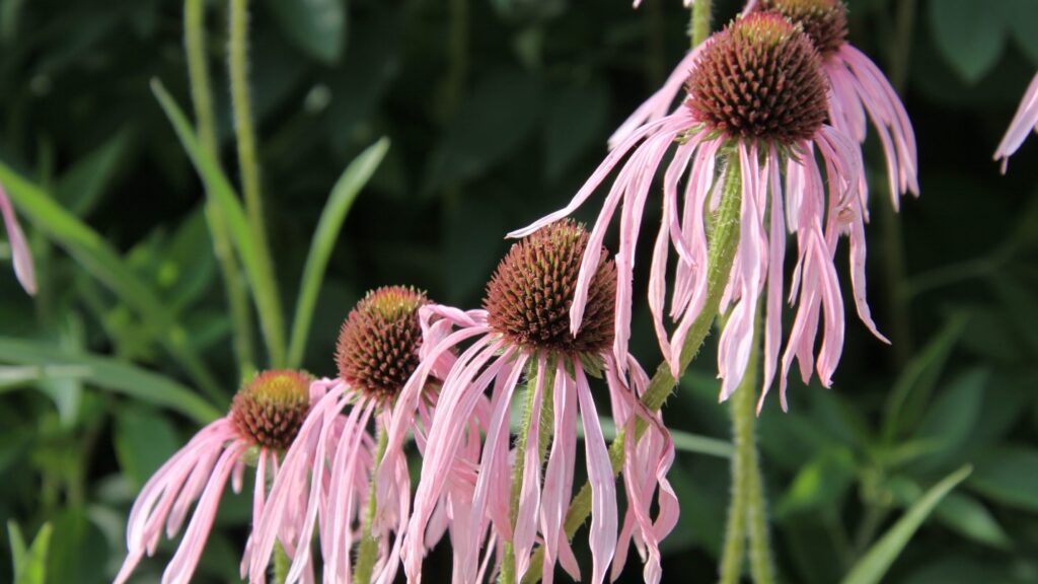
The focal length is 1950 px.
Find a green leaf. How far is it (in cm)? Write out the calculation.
Position in the image: (226, 208)
Edge pixels: (156, 79), (283, 356)
Apparent size = √((283 − 156)² + (356 − 79)²) = 305 px
Actual size ≈ 8.7 cm
Depth = focal length × actual size ÷ apparent size = 1950 × 8.7 ÷ 305 = 55.6 cm
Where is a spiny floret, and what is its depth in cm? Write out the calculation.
Position in the image: (760, 82)
Edge pixels: (696, 60), (826, 104)
Apparent size = √((826 − 696)² + (104 − 60)²) = 137 px
Actual size ≈ 2.8 cm
Depth = focal length × actual size ÷ apparent size = 1950 × 2.8 ÷ 137 = 39.9 cm
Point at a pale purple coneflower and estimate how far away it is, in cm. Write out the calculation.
Position in the image: (755, 144)
Edge pixels: (725, 397), (752, 13)
Apparent size = √((752 − 725)² + (397 − 13)²) = 385 px
Actual size ≈ 7.7 cm
Depth = focal length × actual size ÷ apparent size = 1950 × 7.7 ÷ 385 = 39.0 cm
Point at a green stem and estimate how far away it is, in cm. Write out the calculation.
Position in the image: (519, 473)
Edge pixels: (505, 582), (533, 364)
Apparent size = √((533 − 505)² + (582 − 364)²) = 220 px
Actual size ≈ 4.3 cm
Depth = focal length × actual size ÷ apparent size = 1950 × 4.3 ÷ 220 = 38.1 cm
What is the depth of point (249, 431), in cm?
43.2
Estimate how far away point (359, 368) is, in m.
0.41
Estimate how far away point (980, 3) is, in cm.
67.1
